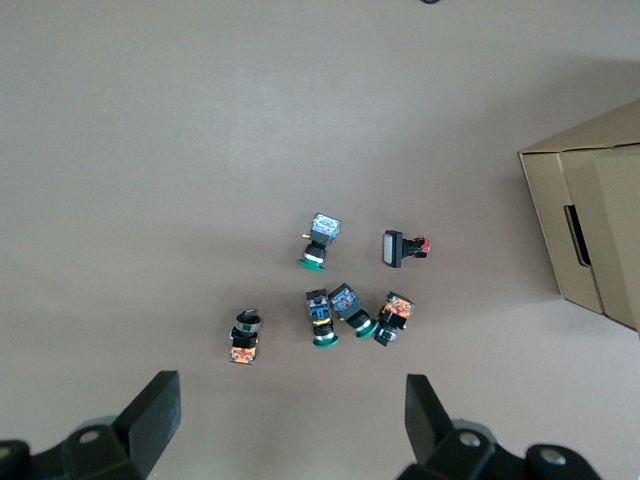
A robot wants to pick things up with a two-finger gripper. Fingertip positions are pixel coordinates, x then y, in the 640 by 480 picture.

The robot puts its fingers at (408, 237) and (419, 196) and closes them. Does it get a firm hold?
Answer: No

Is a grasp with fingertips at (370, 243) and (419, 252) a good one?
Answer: No

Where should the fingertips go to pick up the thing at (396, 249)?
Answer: [[399, 272], [408, 231]]

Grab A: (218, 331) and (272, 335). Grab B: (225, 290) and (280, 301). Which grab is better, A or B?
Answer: A

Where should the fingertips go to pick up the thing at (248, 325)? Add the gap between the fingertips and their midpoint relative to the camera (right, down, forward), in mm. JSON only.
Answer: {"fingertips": [[225, 331], [264, 337]], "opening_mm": 57, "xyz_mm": [-114, 137, 570]}

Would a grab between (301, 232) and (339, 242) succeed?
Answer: Yes

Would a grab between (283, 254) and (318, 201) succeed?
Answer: No

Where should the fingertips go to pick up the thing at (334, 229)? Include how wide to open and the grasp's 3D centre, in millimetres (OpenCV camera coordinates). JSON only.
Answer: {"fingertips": [[301, 234], [336, 247]], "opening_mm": 55, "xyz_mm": [-5, -1, 555]}

